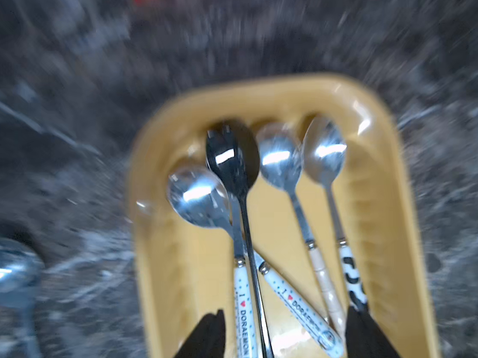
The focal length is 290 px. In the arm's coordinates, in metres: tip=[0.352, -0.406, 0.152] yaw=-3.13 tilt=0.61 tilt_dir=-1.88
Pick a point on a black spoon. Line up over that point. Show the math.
Black spoon: pixel (249, 254)
Spot straight below the gripper: (244, 251)
Error right in the image ≈ 0.004 m
Error up in the image ≈ -0.003 m
Image right, in the arm's axes = (cos(yaw), sin(yaw)) = (cos(-3.13), sin(-3.13)) = (-1.000, -0.012)
Image up, in the arm's axes = (-sin(yaw), cos(yaw)) = (0.012, -1.000)
Move = error right · image right + error up · image up = 0.004 · (-1.000, -0.012) + (-0.003) · (0.012, -1.000) = (-0.004, 0.003) m
Target = tip + move = (0.352, -0.406) + (-0.004, 0.003) = (0.348, -0.403) m
Length of the move = √((-0.004)² + 0.003²) = 0.005 m
Lined up to begin with (within 0.02 m)? 0.005 < 0.02, so yes
